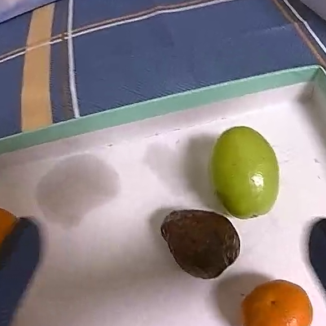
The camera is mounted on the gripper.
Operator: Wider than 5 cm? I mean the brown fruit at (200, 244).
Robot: No
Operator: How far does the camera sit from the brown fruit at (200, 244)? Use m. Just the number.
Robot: 0.157
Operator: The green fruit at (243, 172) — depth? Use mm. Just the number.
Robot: 170
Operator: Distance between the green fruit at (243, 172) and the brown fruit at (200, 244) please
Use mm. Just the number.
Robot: 41
